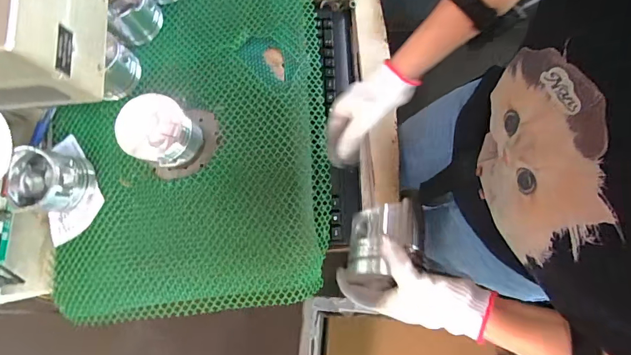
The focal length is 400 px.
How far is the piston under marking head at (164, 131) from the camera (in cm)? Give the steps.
Opposite edges: (114, 130), (202, 131)
True span ~ 12.7 cm
Span in the image = sqrt((202 - 114)**2 + (131 - 130)**2) = 88 px
Depth = focal length * true span / span in the image = 400 * 12.7 / 88 = 57.7 cm
